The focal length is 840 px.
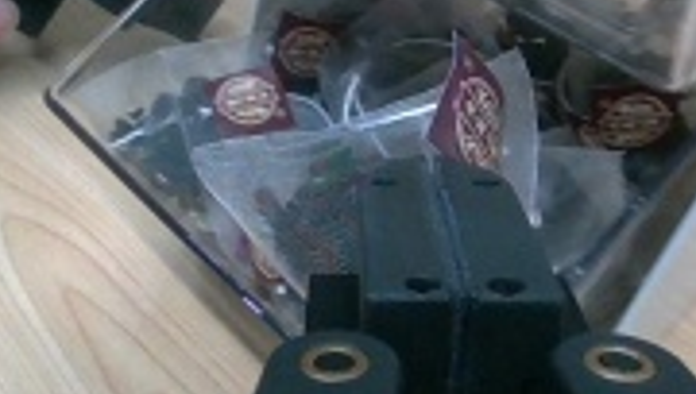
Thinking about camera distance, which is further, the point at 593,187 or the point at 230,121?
the point at 230,121

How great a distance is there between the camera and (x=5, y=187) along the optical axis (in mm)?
291

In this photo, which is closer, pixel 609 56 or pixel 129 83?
pixel 609 56

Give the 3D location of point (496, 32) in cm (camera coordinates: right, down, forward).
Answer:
(3.6, -4.0, 20.3)

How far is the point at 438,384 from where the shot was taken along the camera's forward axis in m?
0.082

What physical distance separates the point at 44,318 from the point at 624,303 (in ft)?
0.547

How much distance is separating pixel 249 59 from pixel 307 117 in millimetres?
23

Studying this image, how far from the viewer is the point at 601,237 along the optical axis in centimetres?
16.6

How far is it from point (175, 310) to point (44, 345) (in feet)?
0.129

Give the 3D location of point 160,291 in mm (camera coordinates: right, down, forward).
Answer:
(-59, 30, 265)

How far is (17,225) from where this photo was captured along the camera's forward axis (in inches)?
10.98

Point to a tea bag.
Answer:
[299,202]

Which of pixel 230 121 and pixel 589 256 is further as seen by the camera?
pixel 230 121

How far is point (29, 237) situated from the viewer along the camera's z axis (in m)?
0.276

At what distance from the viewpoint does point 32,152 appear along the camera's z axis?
30.4cm

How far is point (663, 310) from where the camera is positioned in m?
0.231

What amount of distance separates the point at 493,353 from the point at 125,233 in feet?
0.712

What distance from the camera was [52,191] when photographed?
0.292 meters
